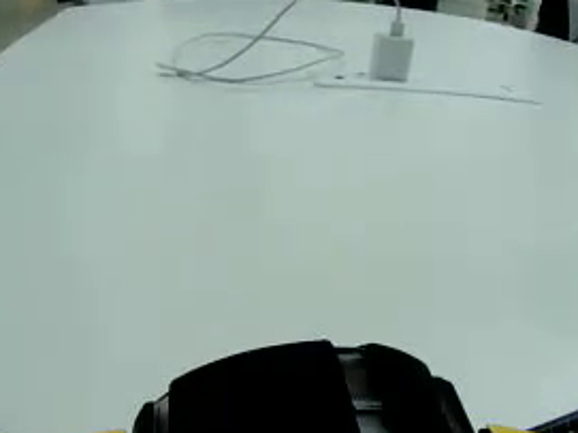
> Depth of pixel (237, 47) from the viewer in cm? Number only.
59
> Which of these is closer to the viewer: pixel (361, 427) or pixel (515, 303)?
pixel (361, 427)
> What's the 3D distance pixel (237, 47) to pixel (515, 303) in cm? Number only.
50
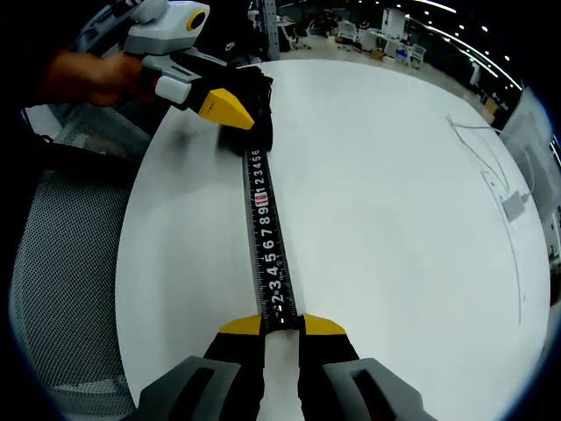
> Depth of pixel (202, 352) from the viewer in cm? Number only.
12
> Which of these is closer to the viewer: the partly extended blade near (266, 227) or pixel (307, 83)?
partly extended blade near (266, 227)
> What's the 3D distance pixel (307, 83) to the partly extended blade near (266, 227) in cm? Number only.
29
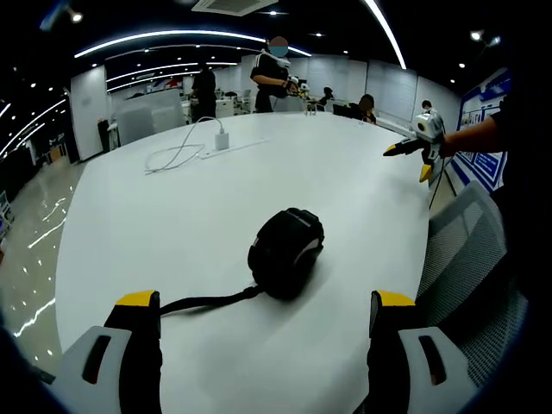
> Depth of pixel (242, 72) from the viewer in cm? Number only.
528
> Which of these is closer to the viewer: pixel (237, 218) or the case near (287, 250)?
case near (287, 250)
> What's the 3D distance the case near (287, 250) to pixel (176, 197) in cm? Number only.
29
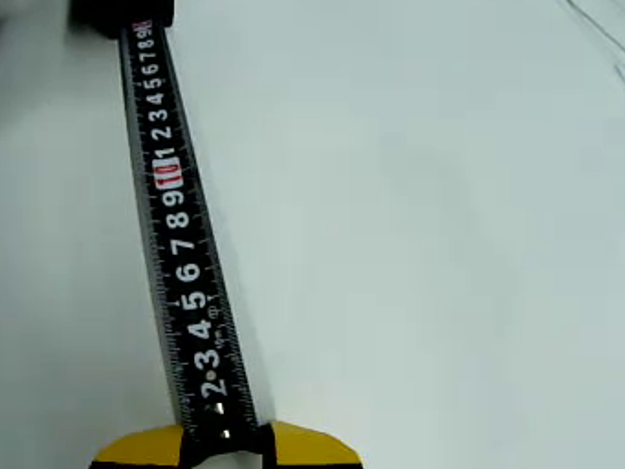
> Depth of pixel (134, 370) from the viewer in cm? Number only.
12
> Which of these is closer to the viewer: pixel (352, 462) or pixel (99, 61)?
pixel (352, 462)
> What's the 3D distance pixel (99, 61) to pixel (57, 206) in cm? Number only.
8
